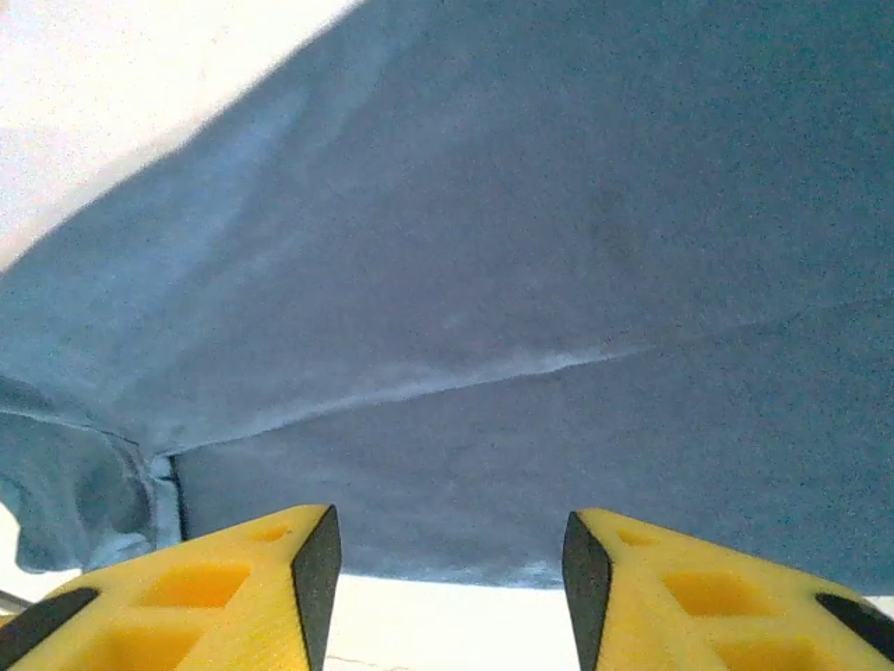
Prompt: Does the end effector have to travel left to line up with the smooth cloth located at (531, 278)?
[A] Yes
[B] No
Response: [B]

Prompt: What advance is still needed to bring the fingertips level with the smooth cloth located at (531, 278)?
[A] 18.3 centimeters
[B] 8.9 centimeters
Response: [B]

